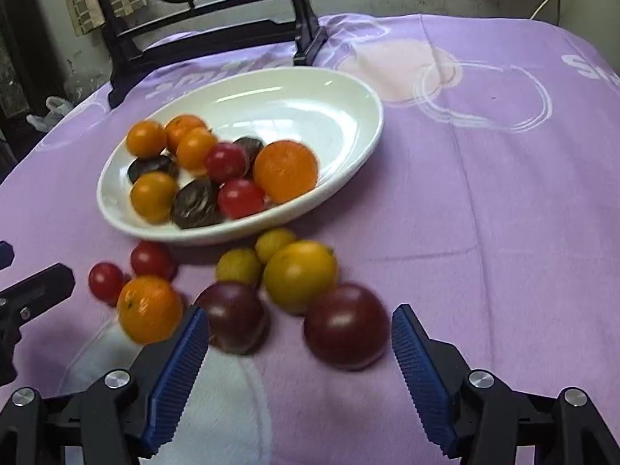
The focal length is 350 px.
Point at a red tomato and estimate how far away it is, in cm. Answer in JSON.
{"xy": [241, 198], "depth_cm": 21.8}
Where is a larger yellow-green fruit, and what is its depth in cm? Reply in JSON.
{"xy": [300, 271], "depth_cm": 17.2}
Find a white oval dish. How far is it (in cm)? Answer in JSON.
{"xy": [322, 109], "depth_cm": 32.2}
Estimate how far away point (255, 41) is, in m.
0.458
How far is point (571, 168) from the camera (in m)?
0.209
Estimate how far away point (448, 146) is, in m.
0.258
